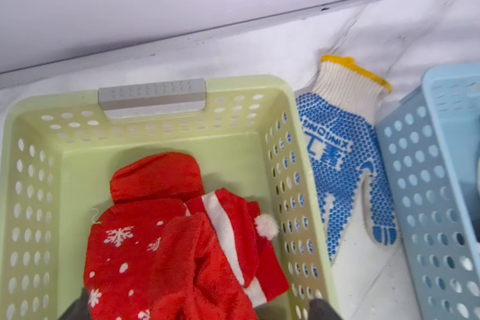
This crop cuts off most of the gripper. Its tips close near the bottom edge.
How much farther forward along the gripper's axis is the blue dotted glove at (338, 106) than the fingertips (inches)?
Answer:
about 9.3 inches
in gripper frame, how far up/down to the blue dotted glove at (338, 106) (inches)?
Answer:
1.4 inches down
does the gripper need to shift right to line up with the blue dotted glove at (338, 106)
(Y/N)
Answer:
Y
